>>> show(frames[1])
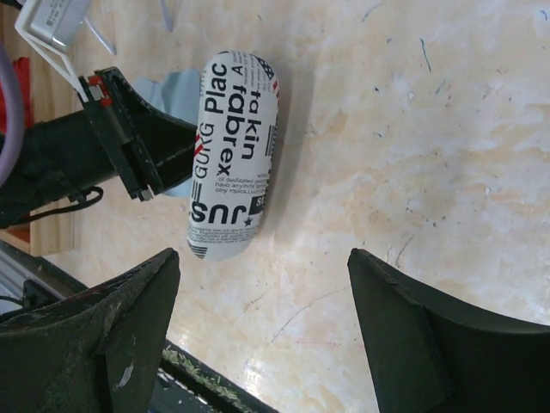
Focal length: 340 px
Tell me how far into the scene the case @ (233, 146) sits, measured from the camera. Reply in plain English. Its depth is about 0.240 m.
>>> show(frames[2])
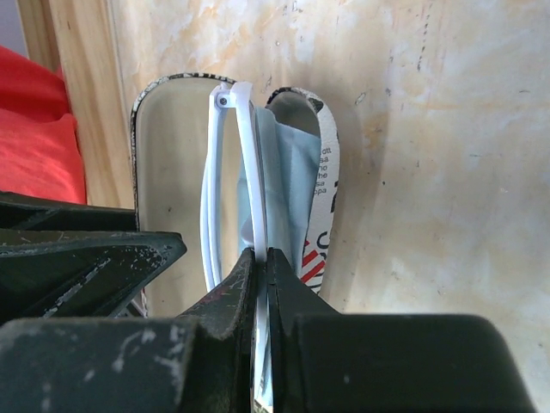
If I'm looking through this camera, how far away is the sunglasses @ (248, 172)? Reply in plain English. Estimated at 0.123 m.
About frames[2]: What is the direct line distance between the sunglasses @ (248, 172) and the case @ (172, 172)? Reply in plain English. Roughly 0.061 m.
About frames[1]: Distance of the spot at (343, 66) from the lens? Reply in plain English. That's 0.266 m.
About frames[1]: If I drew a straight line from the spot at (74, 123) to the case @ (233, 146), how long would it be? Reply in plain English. Somewhere around 0.118 m.
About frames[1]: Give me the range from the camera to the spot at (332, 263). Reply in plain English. Roughly 0.284 m from the viewpoint.
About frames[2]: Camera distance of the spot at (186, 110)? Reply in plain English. Roughly 0.156 m from the viewpoint.
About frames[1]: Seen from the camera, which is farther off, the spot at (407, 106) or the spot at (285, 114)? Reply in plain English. The spot at (285, 114), I'd say.
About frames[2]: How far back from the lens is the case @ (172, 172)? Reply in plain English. The camera is 0.167 m from the case @ (172, 172).
